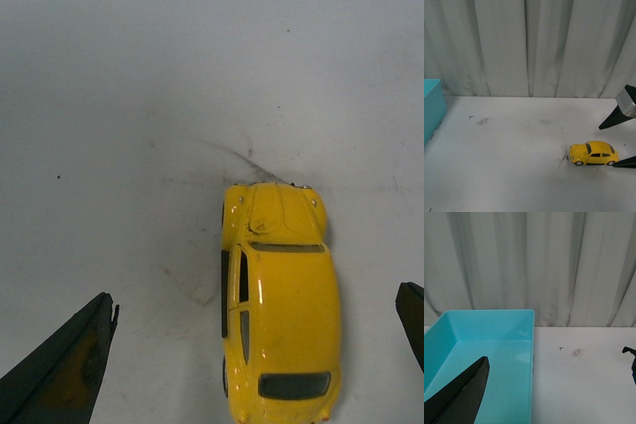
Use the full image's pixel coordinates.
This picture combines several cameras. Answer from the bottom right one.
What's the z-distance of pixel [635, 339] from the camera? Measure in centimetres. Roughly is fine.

~52cm

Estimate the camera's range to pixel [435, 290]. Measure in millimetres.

~520mm

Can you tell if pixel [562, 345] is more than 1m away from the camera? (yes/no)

no

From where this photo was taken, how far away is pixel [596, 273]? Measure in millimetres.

~457mm

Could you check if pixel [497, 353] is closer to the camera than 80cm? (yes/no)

yes

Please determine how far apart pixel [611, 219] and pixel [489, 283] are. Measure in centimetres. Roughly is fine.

~34cm

